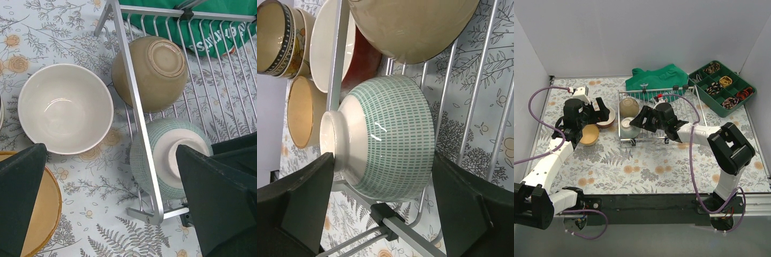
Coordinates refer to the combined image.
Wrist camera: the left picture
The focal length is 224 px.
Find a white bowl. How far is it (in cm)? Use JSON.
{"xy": [65, 108], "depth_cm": 32.4}
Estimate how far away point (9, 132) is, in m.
0.304
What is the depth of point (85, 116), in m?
0.331
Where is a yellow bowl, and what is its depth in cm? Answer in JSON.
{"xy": [43, 206], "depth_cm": 24.0}
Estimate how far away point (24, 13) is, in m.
0.351
